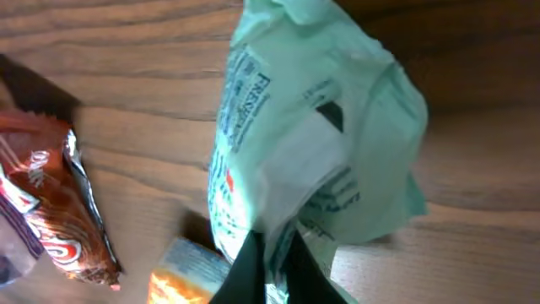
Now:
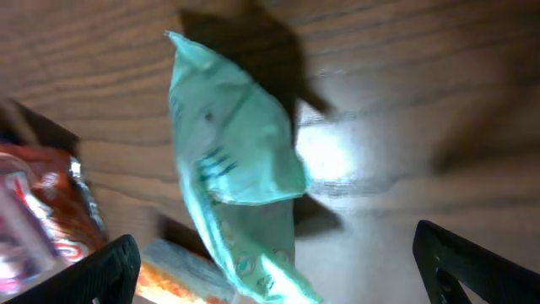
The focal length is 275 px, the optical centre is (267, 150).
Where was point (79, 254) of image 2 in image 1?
[71, 255]
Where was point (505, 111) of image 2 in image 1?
out of view
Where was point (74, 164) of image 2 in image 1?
[71, 138]
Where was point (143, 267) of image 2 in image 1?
[168, 279]
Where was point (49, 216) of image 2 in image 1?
[32, 210]
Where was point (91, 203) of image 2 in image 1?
[87, 189]
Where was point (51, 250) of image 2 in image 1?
[31, 248]
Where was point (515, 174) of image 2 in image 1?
out of view
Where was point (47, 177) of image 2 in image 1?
[32, 156]
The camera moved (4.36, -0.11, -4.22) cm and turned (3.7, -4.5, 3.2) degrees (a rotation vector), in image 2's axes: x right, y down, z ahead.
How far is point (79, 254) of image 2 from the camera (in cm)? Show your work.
In image 1: (71, 255)
Lens distortion: small
Corrected for the turn = (71, 255) rotated by (-3.7, 4.5, -3.2) degrees = (103, 280)
Shift in y = 280 − 254 = 26 px
Pixels from centre = 280 − 150 = 130 px
Depth = (focal length × move down − pixels from centre × move ahead) / shift = (275 × (-0.11) − 130 × (-4.22)) / 26 = (-30.25 − (-548.6)) / 26 = 518.35 / 26 = 19.9 cm
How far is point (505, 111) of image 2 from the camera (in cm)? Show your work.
In image 1: out of view, so can't triangulate
Estimated depth ≈ 8.6 cm
